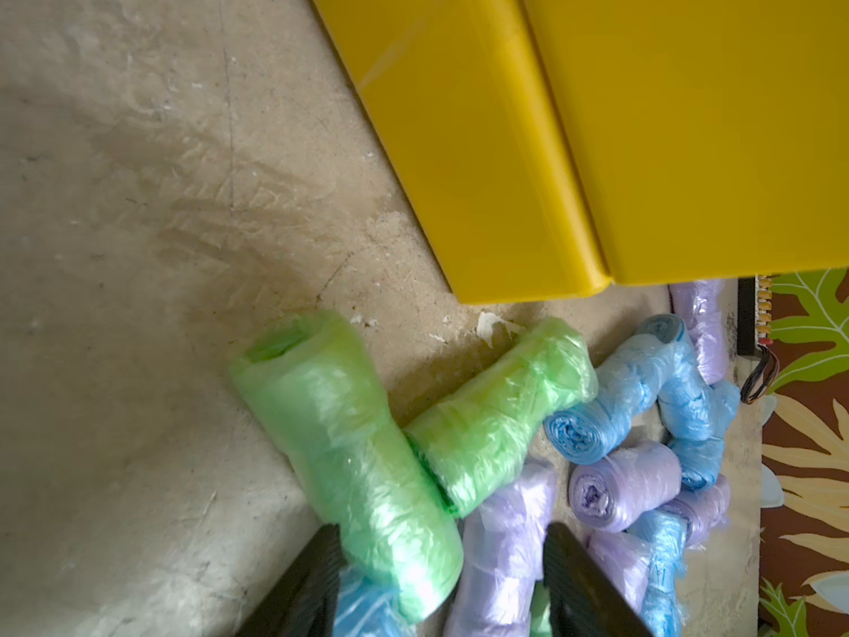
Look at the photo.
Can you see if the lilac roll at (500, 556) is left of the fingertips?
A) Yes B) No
B
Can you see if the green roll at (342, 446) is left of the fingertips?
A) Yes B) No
A
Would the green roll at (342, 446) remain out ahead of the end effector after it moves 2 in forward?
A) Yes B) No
B
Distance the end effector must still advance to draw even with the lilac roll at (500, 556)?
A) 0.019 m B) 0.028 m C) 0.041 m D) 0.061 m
C
